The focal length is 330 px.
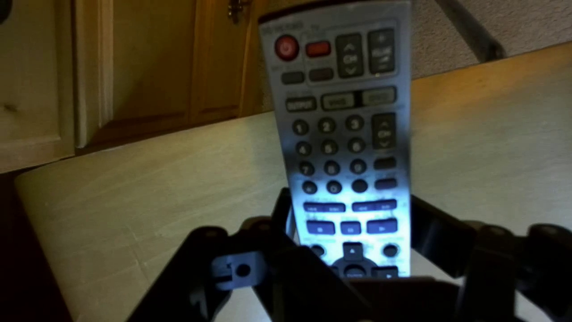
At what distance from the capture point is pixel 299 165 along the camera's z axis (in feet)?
0.43

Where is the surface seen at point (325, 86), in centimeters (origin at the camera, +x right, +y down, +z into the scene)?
(1.3, -2.7, 11.7)

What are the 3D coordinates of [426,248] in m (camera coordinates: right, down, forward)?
(0.056, 0.035, 0.134)

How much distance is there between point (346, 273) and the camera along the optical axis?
0.15 meters

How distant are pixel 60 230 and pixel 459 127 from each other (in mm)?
287

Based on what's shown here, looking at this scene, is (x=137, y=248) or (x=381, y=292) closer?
(x=381, y=292)

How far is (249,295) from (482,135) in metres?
0.18

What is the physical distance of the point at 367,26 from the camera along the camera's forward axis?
0.10m

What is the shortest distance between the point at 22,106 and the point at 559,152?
296 mm

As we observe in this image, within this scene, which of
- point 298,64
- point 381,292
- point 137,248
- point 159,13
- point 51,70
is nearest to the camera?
point 381,292

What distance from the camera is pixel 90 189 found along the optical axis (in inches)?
9.24

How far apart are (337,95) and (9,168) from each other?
200 mm

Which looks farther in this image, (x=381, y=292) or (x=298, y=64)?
(x=298, y=64)

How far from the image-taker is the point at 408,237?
13.7cm

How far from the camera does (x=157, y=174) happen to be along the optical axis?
22.0cm

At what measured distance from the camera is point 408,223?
0.14 m

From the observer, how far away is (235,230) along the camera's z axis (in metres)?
0.21

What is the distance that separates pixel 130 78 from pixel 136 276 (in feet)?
0.51

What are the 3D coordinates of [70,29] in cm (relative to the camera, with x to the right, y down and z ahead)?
(-13.5, -8.3, 20.3)

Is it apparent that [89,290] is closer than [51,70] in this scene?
No

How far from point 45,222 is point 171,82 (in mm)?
162

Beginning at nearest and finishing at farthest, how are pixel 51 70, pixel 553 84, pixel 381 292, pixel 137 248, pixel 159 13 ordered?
pixel 381 292 < pixel 553 84 < pixel 51 70 < pixel 137 248 < pixel 159 13

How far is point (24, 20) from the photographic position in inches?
6.90
